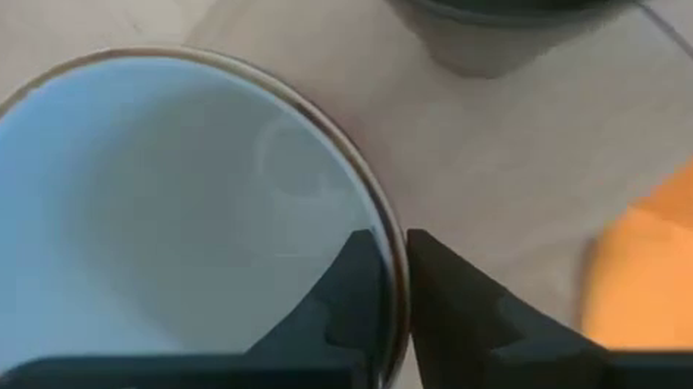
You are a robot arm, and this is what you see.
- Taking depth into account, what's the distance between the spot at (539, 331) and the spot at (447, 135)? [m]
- 0.161 meters
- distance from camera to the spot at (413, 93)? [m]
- 0.219 meters
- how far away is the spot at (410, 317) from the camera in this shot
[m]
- 0.092 meters
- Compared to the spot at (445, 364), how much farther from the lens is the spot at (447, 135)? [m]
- 0.143 meters
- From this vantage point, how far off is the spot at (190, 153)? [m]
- 0.128 meters
